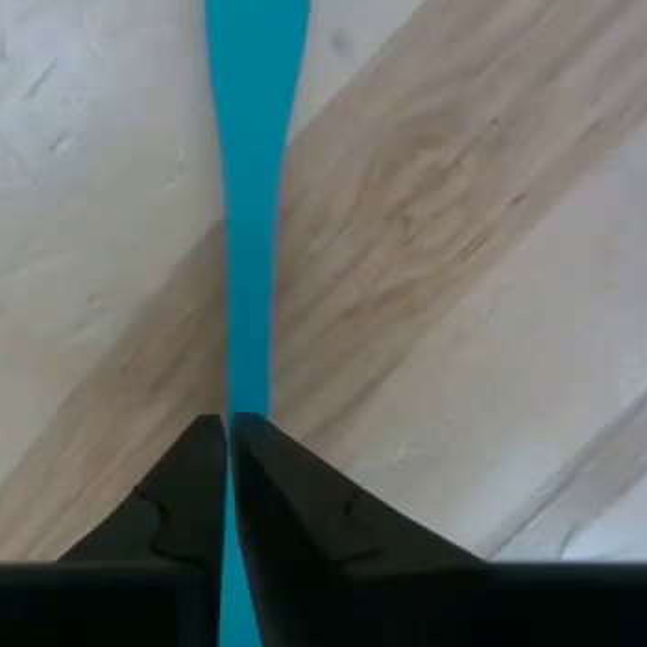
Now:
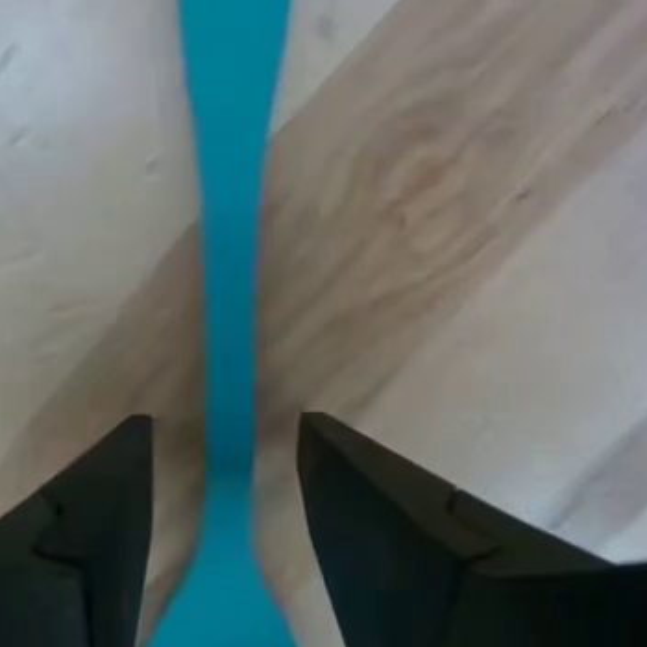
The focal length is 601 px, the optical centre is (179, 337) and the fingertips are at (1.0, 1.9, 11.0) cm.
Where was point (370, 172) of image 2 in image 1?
[380, 176]
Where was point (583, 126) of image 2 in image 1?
[576, 133]
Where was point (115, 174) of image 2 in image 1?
[145, 177]
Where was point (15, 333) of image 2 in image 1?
[51, 322]
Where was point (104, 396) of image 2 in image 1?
[131, 380]
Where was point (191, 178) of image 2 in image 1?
[215, 180]
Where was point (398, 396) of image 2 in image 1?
[402, 382]
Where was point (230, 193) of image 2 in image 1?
[251, 194]
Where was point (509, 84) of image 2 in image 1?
[508, 94]
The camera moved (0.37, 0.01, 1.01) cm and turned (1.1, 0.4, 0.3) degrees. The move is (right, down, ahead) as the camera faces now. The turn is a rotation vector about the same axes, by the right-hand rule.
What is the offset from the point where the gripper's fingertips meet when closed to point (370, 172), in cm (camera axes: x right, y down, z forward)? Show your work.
Match in image 1: (380, 176)
Lens distortion: small, but the shift is too small to rely on once the turn is undone
Depth ≈ 11.0 cm
Right of the camera = (x - centre x) × depth / focal length = (370 - 179) × 11.0 / 601 = 3.5 cm
Down from the camera = (y - centre y) × depth / focal length = (172 - 337) × 11.0 / 601 = -3.0 cm
From the fingertips = (right, down, depth) - fingertips = (3.5, -3.0, 11.0) - (1.0, 1.9, 11.0) = (2.5, -4.9, 0.0) cm
Is that point where the fingertips would close? no
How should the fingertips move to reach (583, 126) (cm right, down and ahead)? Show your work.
Match in image 1: (576, 133)
Lens distortion: small
With the camera's turn undone = (576, 133) rotated by (-1.1, -0.4, -0.3) degrees = (566, 145)
Shift in y = 145 - 126 = 19 px
Pixels from centre = 145 - 337 = -192 px
Depth = (focal length × move down - pixels from centre × move ahead) / shift = (601 × 0.01 - (-192) × 1.01) / 19 = (6.01 - (-193.92)) / 19 = 199.93 / 19 = 10.5 cm
Right of the camera = (x - centre x) × depth / focal length = (583 - 179) × 10.5 / 601 = 7.1 cm
Down from the camera = (y - centre y) × depth / focal length = (126 - 337) × 10.5 / 601 = -3.7 cm
From the fingertips = (right, down, depth) - fingertips = (7.1, -3.7, 10.5) - (1.0, 1.9, 11.0) = (6.1, -5.6, -0.5) cm
Is that point where the fingertips would close? no
